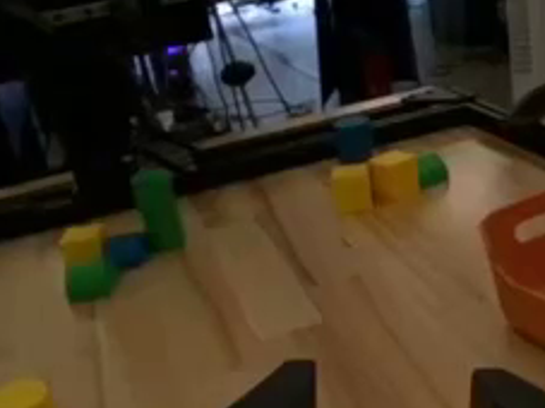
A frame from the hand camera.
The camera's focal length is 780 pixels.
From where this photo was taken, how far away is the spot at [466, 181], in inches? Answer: about 25.6 inches
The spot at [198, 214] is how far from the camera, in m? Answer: about 0.702 meters
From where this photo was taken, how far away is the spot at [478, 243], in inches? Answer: about 21.1 inches
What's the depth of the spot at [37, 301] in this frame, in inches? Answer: about 23.2 inches
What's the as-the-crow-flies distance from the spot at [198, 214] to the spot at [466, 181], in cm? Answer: about 23.6 centimeters
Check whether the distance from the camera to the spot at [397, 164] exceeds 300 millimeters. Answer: yes
